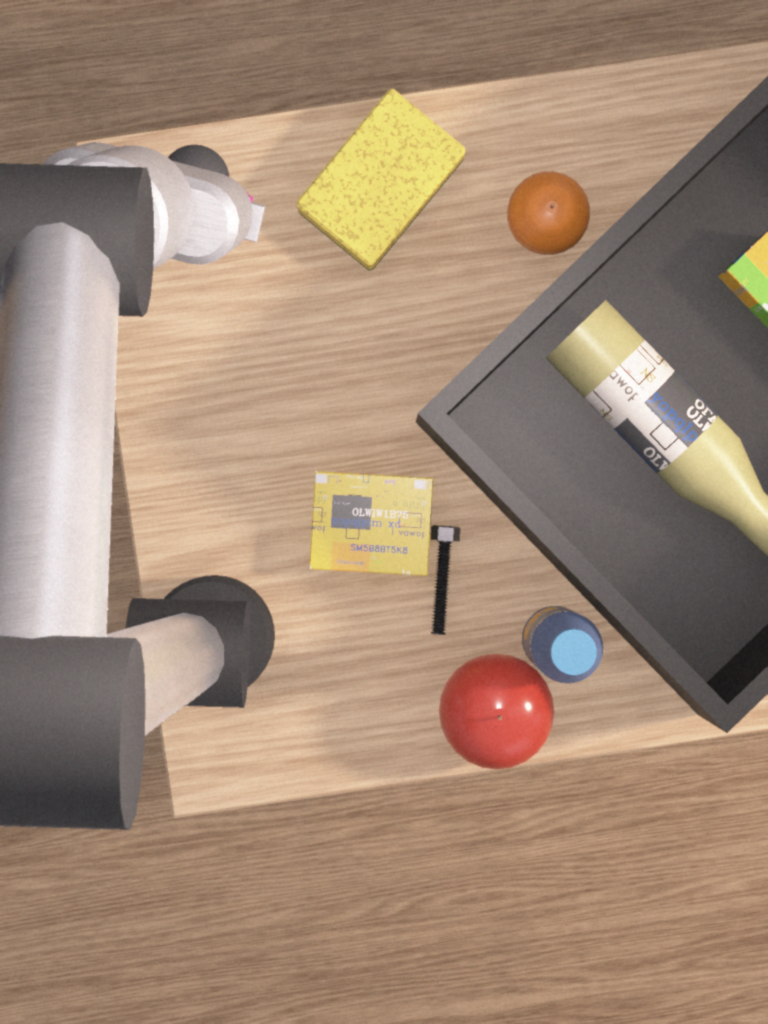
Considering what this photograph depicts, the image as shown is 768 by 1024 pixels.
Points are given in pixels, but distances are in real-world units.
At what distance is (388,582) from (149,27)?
0.940 m

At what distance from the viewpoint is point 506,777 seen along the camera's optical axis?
2083mm

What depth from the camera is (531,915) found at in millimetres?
2082

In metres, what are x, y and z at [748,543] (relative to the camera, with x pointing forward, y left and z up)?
(1.396, -0.268, -0.023)

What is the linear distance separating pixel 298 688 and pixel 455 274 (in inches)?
12.85

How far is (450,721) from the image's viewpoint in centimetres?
133.8

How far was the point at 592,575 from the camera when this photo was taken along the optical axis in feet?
4.197

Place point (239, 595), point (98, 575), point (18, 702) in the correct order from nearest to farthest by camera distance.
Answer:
point (18, 702), point (98, 575), point (239, 595)

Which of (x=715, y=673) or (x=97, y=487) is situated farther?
(x=715, y=673)

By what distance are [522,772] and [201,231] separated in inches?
46.78

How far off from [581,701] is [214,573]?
0.286 m

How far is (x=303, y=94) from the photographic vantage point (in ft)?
6.847

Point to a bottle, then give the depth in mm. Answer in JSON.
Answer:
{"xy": [562, 644], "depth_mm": 1255}

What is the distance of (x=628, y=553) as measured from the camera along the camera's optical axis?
1396 mm

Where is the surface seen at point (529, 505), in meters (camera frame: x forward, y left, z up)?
(1.280, -0.098, 0.004)

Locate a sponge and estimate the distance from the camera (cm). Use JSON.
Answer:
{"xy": [380, 179], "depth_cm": 136.6}

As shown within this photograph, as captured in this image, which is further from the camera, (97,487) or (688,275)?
(688,275)

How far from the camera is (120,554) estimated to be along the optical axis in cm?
208.5

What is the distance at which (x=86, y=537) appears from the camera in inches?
28.13
